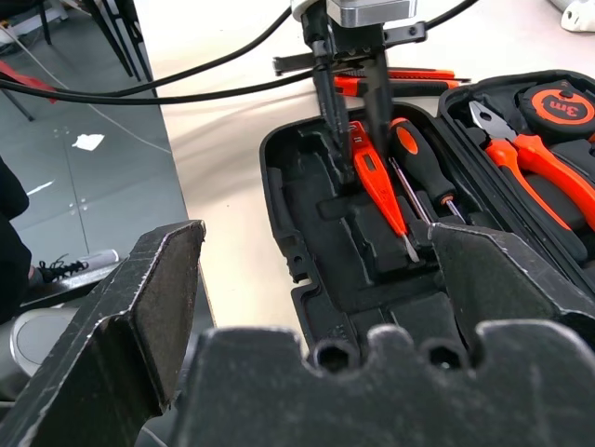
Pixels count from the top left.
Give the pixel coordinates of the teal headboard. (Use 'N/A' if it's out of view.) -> N/A
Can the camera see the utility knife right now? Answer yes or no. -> Yes
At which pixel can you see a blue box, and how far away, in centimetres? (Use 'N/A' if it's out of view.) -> N/A
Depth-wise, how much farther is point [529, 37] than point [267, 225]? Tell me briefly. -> Roughly 12.4 centimeters farther from the camera.
